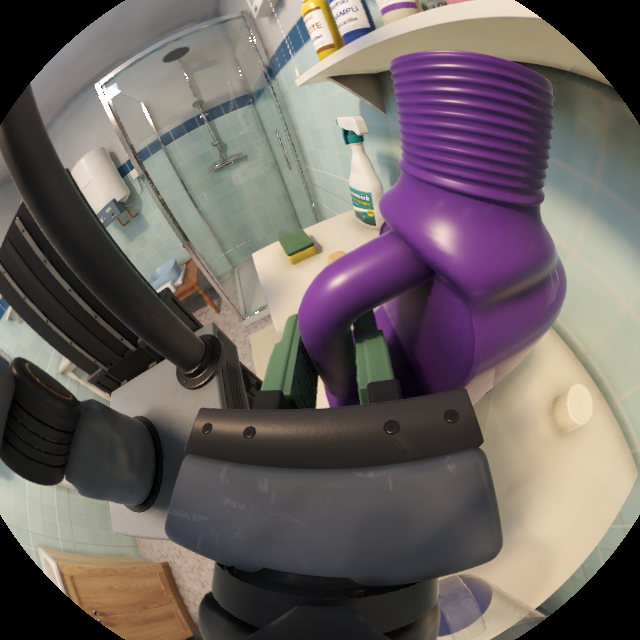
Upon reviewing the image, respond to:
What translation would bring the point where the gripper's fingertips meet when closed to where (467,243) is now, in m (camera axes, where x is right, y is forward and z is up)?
(0.031, -0.082, 0.029)

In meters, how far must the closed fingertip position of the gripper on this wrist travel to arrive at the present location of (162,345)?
0.211

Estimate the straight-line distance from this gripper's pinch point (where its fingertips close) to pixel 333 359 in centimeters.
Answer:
3.2

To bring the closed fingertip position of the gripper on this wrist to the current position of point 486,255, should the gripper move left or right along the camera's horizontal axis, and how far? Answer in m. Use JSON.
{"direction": "right", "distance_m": 0.036}

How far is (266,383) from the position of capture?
8.7 centimetres

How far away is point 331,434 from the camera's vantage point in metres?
0.058

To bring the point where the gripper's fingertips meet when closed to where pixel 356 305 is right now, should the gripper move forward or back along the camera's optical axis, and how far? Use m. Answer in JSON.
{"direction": "back", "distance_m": 0.055}

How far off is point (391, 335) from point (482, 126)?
131 mm

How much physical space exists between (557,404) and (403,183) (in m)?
0.336

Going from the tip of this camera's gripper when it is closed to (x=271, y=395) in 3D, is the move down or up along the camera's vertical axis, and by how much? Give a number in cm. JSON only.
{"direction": "down", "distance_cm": 2.0}

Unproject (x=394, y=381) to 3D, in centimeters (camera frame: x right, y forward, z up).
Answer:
(2.6, 7.3, -2.1)

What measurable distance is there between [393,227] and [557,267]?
8.1 centimetres

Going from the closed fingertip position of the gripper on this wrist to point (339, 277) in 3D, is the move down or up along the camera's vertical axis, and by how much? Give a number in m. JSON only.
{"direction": "up", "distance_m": 0.023}

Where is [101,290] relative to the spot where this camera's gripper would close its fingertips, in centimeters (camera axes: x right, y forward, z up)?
(-21.8, 1.2, 3.7)

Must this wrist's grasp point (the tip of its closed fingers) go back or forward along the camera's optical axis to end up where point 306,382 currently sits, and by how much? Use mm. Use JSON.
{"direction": "back", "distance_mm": 26}

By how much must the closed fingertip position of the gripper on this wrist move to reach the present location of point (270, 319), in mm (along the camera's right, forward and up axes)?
(-371, 1499, 12)

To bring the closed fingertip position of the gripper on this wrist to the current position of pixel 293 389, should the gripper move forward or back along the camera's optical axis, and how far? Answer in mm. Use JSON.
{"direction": "back", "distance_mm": 46}

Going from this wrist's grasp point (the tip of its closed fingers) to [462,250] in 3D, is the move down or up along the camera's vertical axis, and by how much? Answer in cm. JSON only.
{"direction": "up", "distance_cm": 2.7}

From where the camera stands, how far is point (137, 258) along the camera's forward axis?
158.6cm

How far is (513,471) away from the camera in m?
0.153
